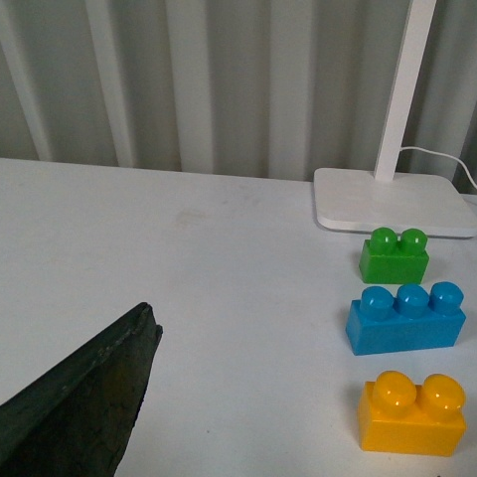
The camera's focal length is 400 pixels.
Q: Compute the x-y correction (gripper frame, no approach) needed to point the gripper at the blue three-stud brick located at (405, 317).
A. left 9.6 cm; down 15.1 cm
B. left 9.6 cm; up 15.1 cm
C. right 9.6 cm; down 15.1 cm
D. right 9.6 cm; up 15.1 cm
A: C. right 9.6 cm; down 15.1 cm
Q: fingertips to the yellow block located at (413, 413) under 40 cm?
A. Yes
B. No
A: A. Yes
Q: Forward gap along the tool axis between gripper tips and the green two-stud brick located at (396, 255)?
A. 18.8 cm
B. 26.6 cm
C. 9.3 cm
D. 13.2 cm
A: B. 26.6 cm
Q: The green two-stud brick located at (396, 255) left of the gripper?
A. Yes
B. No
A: B. No
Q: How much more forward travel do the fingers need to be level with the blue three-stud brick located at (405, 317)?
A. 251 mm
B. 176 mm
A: B. 176 mm
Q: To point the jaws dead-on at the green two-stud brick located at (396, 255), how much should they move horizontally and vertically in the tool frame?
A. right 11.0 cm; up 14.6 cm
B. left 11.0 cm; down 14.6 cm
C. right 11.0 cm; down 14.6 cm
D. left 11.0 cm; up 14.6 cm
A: C. right 11.0 cm; down 14.6 cm
